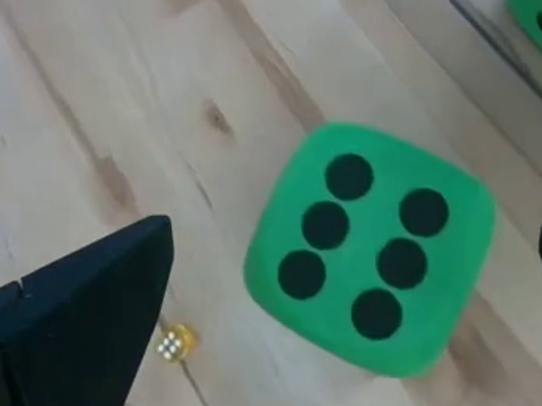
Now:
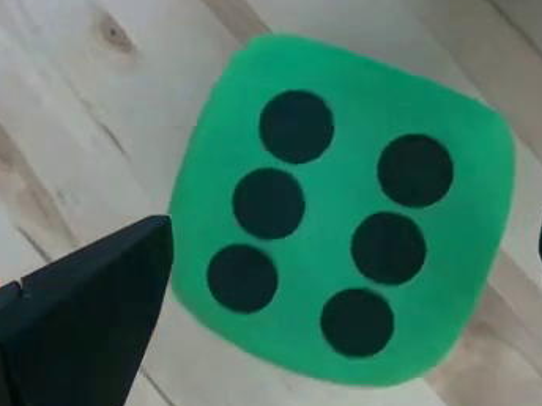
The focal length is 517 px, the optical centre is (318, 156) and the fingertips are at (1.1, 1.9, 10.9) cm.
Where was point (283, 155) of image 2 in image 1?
[337, 194]
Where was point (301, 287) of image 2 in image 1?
[341, 284]
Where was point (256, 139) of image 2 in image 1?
[322, 181]
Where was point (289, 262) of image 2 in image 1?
[334, 265]
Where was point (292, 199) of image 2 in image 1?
[341, 223]
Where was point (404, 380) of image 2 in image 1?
[405, 372]
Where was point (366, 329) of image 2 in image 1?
[382, 319]
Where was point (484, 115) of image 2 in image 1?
[474, 183]
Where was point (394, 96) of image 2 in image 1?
[415, 164]
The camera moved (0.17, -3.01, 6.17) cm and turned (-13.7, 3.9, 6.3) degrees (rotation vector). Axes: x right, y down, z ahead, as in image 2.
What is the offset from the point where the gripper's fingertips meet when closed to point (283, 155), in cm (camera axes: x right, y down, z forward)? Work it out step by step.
Same point in image 1: (337, 194)
Lens distortion: small
With the camera's turn undone = (337, 194) rotated by (13.7, -3.9, -6.3) degrees = (299, 69)
Parallax in y = 69 - 155 = -86 px
Pixels from centre = 69 - 156 = -87 px
Depth = (focal length * move down - pixels from centre * move ahead) / parallax = (517 * (-3.01) - (-87) * 6.17) / (-86) = (-1556.17 - (-536.79)) / (-86) = -1019.38 / (-86) = 11.9 cm
Right of the camera = (x - centre x) * depth / focal length = (283 - 318) * 11.9 / 517 = -0.8 cm
Down from the camera = (y - centre y) * depth / focal length = (155 - 156) * 11.9 / 517 = 0.0 cm
From the fingertips = (right, down, depth) - fingertips = (-0.8, 0.0, 11.9) - (1.1, 1.9, 10.9) = (-1.9, -1.9, 1.0) cm
If I closed now, would that point be between the fingertips? no
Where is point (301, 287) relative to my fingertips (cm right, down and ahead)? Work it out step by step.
Same point in image 1: (341, 284)
Lens distortion: small
With the camera's turn undone = (341, 284) rotated by (13.7, -3.9, -6.3) degrees = (312, 157)
Parallax in y = 157 - 287 = -130 px
Pixels from centre = 157 - 156 = 1 px
Depth = (focal length * move down - pixels from centre * move ahead) / parallax = (517 * (-3.01) - 1 * 6.17) / (-130) = (-1556.17 - 6.17) / (-130) = -1562.34 / (-130) = 12.0 cm
Right of the camera = (x - centre x) * depth / focal length = (301 - 318) * 12.0 / 517 = -0.4 cm
Down from the camera = (y - centre y) * depth / focal length = (287 - 156) * 12.0 / 517 = 3.0 cm
From the fingertips = (right, down, depth) - fingertips = (-0.4, 3.0, 12.0) - (1.1, 1.9, 10.9) = (-1.5, 1.1, 1.1) cm
If I closed now, would that point be between the fingertips? maybe
